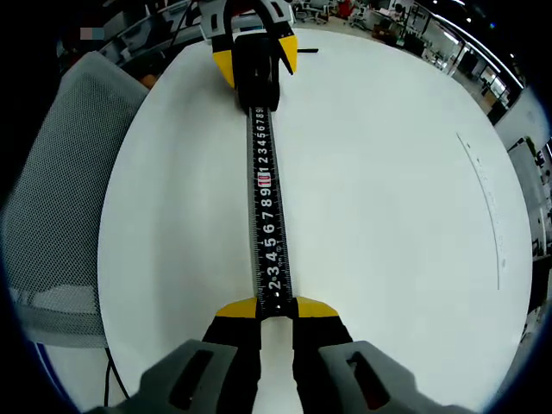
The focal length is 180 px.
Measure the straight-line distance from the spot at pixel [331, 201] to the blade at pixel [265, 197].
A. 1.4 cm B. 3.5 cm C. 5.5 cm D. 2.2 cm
C
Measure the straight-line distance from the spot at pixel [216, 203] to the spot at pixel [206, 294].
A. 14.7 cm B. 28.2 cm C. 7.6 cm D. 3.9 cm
C
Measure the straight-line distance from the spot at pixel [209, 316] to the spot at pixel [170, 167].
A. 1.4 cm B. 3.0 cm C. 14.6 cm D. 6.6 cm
C
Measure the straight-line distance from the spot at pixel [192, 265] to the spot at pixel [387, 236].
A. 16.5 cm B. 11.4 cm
A
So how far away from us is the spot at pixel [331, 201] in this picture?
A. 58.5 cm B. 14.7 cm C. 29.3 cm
B
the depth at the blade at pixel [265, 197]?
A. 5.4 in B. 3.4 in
A
